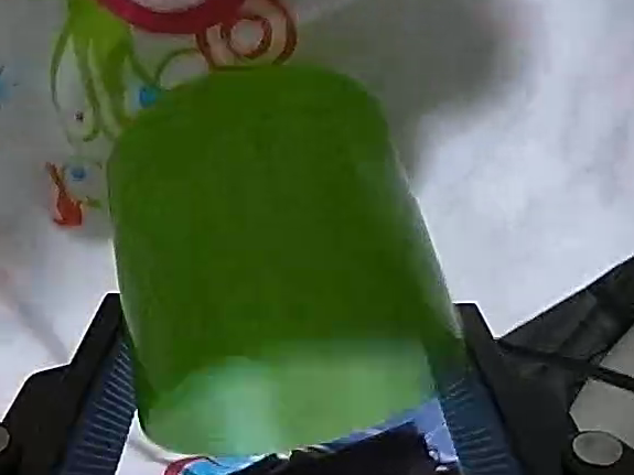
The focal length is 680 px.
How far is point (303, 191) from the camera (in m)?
0.097
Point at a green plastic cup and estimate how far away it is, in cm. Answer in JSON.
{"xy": [281, 285], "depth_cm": 8.8}
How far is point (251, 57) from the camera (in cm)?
11.9
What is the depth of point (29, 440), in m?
0.076
